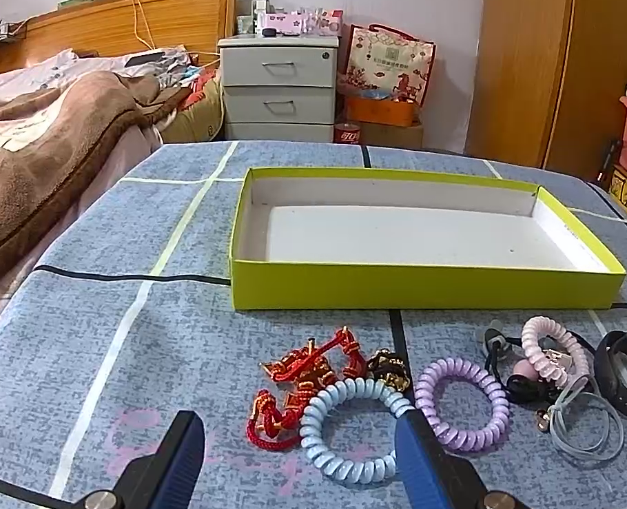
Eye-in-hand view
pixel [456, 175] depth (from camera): 36.6 cm
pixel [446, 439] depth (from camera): 16.8 cm
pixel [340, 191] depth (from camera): 36.5 cm
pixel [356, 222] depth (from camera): 34.2 cm
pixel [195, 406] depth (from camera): 18.6 cm
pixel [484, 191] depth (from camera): 37.0 cm
